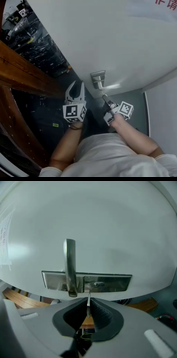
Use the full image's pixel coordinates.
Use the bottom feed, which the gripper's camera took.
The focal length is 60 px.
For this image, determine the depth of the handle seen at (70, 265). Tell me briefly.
10.2 centimetres or so.

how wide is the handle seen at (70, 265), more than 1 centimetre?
yes

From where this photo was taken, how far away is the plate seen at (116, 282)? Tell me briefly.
Estimated at 19.7 centimetres.

